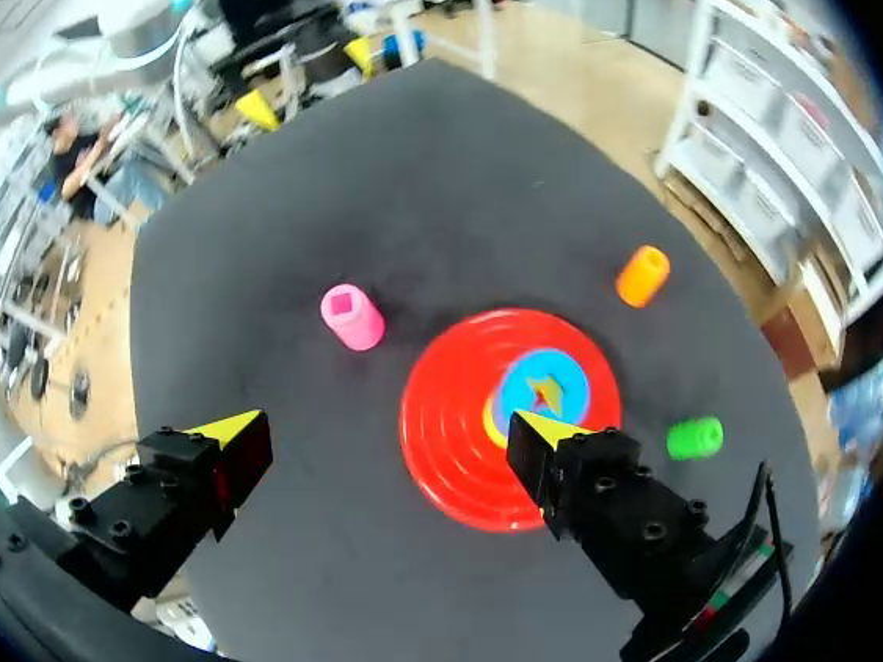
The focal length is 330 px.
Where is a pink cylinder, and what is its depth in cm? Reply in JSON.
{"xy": [350, 314], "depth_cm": 24.4}
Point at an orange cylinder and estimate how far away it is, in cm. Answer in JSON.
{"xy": [640, 280], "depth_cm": 22.4}
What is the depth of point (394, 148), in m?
0.39
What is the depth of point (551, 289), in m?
0.27
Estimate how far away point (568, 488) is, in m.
0.06
